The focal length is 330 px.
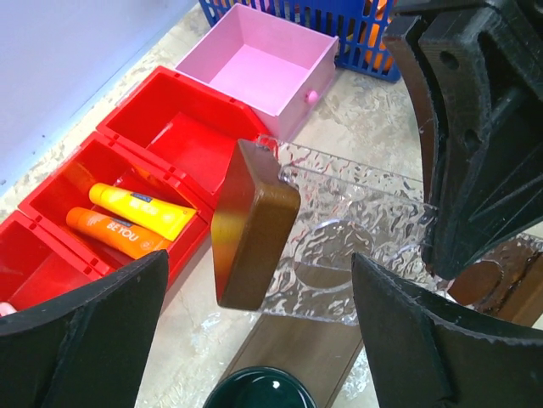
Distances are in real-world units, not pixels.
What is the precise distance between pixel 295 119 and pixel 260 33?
16.6 cm

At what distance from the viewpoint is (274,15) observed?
472 mm

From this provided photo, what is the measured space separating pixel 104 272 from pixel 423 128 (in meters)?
0.30

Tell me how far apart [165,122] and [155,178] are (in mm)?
143

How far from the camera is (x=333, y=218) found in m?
0.15

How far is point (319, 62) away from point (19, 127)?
17.38 inches

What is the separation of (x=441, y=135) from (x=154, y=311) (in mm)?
143

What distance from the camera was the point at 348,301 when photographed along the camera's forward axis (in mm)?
171

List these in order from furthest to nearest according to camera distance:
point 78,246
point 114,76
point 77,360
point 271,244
point 114,76 > point 78,246 > point 271,244 > point 77,360

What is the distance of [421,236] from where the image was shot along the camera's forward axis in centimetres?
16.3

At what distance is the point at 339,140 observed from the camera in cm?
45.4

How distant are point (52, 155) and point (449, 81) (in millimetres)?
542

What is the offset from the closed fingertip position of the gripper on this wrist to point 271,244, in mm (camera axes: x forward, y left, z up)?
(-15, -6, 9)

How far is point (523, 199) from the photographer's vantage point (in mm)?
148

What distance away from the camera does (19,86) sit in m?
0.46

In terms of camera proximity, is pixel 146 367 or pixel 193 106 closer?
pixel 146 367

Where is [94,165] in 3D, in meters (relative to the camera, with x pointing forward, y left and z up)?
(0.408, 0.227, 0.051)

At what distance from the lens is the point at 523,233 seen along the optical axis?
18.3 cm

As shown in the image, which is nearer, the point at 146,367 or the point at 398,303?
the point at 398,303

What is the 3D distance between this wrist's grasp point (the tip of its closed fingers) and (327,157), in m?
0.08

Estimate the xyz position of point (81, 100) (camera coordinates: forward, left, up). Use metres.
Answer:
(0.537, 0.320, 0.174)

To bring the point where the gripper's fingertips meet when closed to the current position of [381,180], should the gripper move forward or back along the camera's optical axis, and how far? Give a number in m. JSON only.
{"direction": "forward", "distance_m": 0.063}

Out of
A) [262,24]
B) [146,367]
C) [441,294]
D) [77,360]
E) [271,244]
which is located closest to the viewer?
[77,360]

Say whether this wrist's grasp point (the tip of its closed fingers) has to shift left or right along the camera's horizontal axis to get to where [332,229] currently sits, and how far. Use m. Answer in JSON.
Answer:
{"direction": "right", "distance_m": 0.033}

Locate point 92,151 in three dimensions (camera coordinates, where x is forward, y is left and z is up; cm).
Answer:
(39.6, 22.2, 6.6)

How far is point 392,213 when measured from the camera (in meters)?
0.15

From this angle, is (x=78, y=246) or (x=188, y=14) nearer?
(x=78, y=246)
